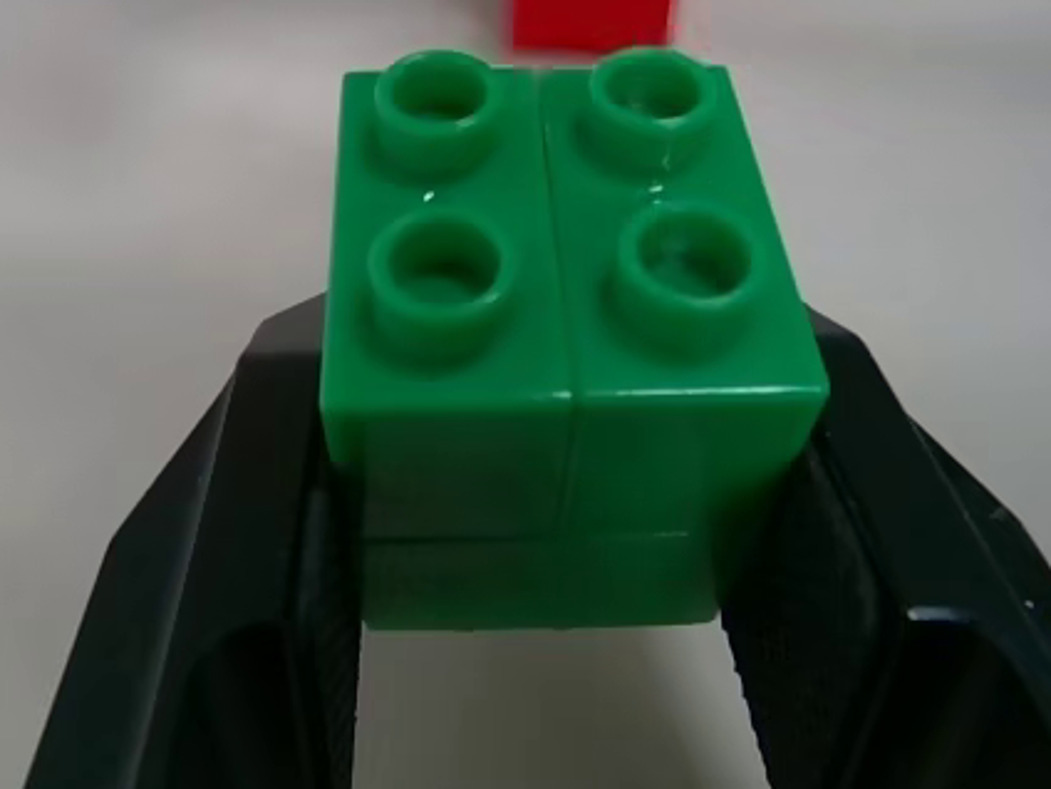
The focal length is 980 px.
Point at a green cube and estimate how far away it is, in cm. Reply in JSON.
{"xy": [447, 375], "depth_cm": 6.5}
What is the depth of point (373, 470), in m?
0.068
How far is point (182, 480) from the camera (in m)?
0.068
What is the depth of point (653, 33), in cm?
18.1
